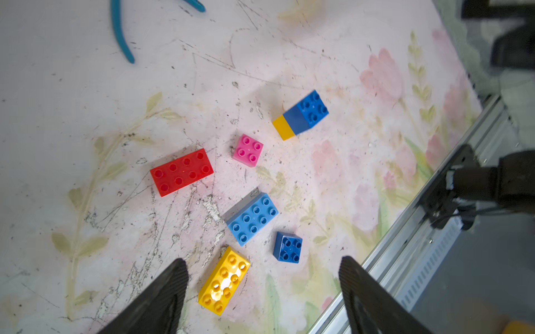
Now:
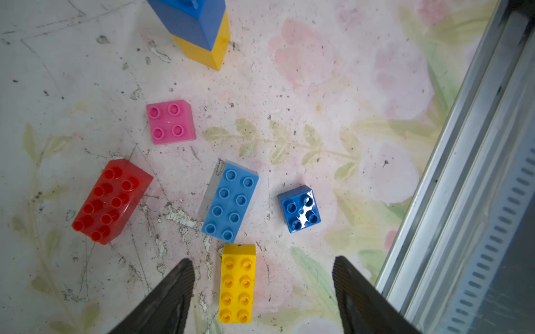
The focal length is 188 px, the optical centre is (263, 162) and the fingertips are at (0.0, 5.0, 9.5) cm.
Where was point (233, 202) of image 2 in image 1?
[257, 219]
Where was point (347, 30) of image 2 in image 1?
[350, 164]
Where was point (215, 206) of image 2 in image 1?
[247, 214]
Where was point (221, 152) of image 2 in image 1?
[260, 184]
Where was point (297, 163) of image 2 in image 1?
[297, 218]
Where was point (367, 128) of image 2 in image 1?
[341, 221]
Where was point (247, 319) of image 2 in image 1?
[220, 311]
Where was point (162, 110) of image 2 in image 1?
[251, 142]
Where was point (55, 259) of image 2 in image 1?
[104, 184]
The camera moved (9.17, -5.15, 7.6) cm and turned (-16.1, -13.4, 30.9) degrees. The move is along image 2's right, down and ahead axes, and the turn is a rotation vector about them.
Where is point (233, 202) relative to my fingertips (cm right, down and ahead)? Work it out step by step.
Match in image 1: (257, 219)
Lens distortion: small
Corrected for the turn = (257, 219) rotated by (16.1, 13.4, -30.9) degrees = (315, 151)
Parallax in x = 315 - 233 = 82 px
Pixels from centre = 315 - 263 = 52 px
Depth = (focal length * move right - pixels from centre * move ahead) / parallax = (188 * 9.17 - 52 * 7.6) / 82 = (1723.96 - 395.2) / 82 = 1328.76 / 82 = 16.2 cm
Right of the camera ≈ -2.6 cm
Down from the camera ≈ 3.2 cm
From the fingertips = (right, down, depth) - fingertips = (-2.6, 3.2, 16.2) - (0.0, 5.0, 9.5) = (-2.6, -1.8, 6.7) cm
Between the fingers? no
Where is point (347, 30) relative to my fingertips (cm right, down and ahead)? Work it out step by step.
Match in image 1: (350, 164)
Lens distortion: small
Corrected for the turn = (350, 164) rotated by (16.1, 13.4, -30.9) degrees = (388, 38)
Parallax in x = 388 - 347 = 41 px
Pixels from centre = 388 - 263 = 125 px
Depth = (focal length * move right - pixels from centre * move ahead) / parallax = (188 * 9.17 - 125 * 7.6) / 41 = (1723.96 - 950) / 41 = 773.96 / 41 = 18.9 cm
Right of the camera ≈ 8.4 cm
Down from the camera ≈ -12.5 cm
From the fingertips = (right, down, depth) - fingertips = (8.4, -12.5, 18.9) - (0.0, 5.0, 9.5) = (8.4, -17.5, 9.4) cm
Between the fingers? no
